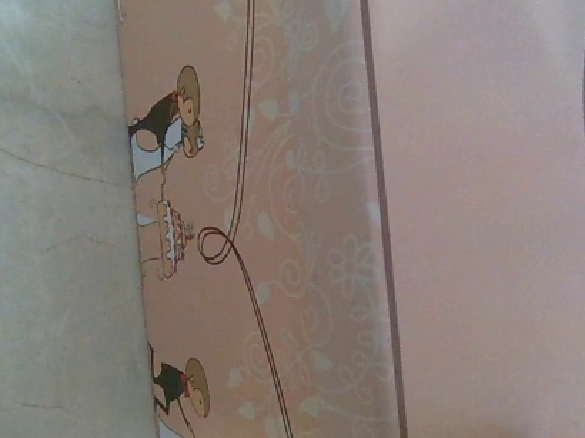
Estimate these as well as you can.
What depth does the camera see the surface at column 500, row 293 at?
Answer:
0.093 m.
Camera distance of the surface at column 267, row 423?
Answer:
0.100 m.
Distance, the surface at column 423, row 82 to the surface at column 500, row 293?
Answer:
0.036 m.
More than 0.2 m between the camera and the surface at column 580, row 241?
Answer:
No.
What's the distance to the surface at column 254, row 418 from the camera position?
Answer:
0.103 m.
How far does the surface at column 554, row 186 lie from the point of view of this shot?
Answer:
0.107 m.
